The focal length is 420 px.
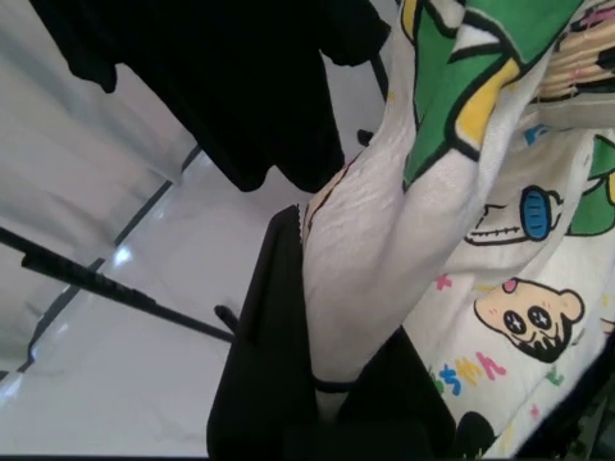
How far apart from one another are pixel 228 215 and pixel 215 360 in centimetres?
50.4

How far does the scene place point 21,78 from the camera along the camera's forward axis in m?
1.134

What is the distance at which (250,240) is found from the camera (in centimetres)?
138.6

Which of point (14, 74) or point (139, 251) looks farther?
point (139, 251)

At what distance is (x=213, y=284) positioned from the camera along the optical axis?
1360mm

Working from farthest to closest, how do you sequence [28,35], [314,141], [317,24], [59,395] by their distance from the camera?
[59,395] > [28,35] > [314,141] > [317,24]

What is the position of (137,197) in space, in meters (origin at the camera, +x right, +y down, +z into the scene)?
(-0.669, -0.129, 1.580)

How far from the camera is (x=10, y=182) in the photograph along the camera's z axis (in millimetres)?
1248

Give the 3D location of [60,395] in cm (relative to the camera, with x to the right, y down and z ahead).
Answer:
(-88.2, 59.2, 139.3)

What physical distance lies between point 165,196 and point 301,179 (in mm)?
891

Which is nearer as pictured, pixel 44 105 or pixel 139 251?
pixel 44 105

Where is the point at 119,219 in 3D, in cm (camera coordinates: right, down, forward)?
(-73.9, -4.2, 157.1)

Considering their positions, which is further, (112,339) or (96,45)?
(112,339)

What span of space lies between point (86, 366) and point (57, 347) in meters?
0.194

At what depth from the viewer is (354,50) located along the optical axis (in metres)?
0.606

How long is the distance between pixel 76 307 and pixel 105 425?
1.639 feet

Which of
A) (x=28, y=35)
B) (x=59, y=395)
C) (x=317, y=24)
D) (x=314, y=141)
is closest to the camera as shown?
(x=317, y=24)

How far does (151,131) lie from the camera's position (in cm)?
150.1

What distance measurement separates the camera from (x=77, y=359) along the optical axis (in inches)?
56.60

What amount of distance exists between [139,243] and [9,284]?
48.0 cm

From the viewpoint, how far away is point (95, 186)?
146.0 centimetres

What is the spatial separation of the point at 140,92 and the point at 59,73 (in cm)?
27.0

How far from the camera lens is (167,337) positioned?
1.342 metres
